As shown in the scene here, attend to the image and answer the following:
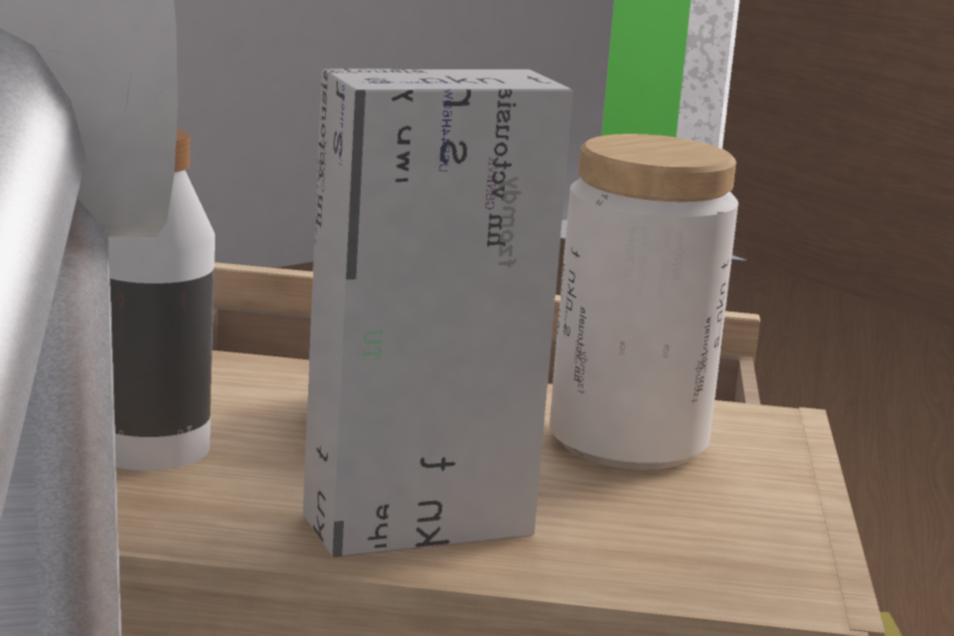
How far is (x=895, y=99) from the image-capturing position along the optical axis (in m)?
4.800

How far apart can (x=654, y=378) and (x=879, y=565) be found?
2.656 m

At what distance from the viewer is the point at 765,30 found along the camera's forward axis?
510.1 centimetres

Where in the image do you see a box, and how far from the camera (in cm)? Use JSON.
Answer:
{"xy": [432, 304], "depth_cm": 63.9}

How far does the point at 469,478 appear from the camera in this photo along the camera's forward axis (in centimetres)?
66.9

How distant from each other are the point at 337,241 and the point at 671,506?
0.643 feet

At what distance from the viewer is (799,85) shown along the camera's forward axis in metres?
5.040

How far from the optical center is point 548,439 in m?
0.788

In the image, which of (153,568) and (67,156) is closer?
(67,156)

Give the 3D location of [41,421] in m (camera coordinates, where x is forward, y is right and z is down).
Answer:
(0.484, -0.122, 0.029)

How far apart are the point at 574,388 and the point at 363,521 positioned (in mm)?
141

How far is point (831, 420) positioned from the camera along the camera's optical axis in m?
4.000

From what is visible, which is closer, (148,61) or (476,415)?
(148,61)

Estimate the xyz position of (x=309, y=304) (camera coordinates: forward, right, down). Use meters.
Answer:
(1.062, -0.103, -0.008)

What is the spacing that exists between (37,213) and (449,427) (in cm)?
25.7

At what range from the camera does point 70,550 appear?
48.9cm

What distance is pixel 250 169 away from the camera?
185.52 inches

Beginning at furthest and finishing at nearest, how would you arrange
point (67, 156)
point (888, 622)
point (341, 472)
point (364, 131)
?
point (888, 622), point (341, 472), point (364, 131), point (67, 156)
